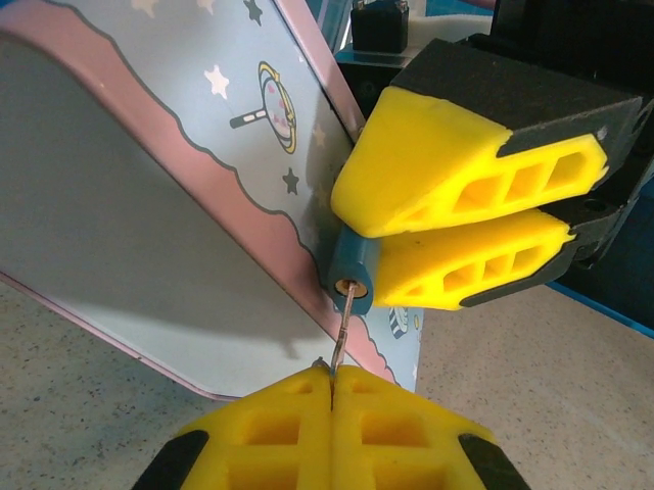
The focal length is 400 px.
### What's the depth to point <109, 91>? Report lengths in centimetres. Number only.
6.2

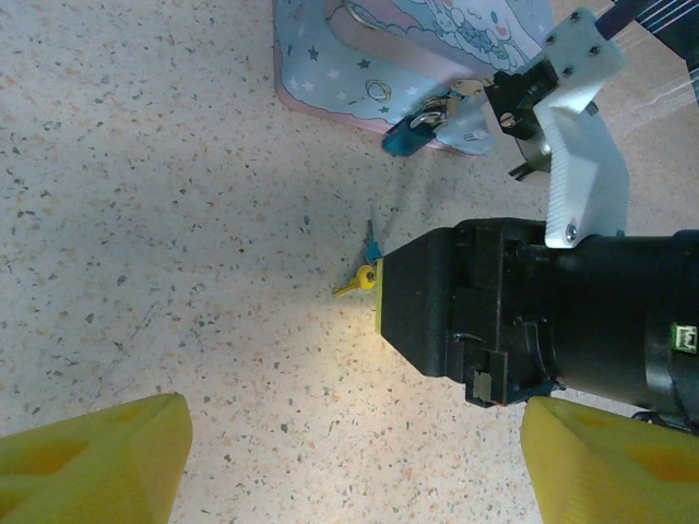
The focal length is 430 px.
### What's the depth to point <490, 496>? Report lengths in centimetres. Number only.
25.2

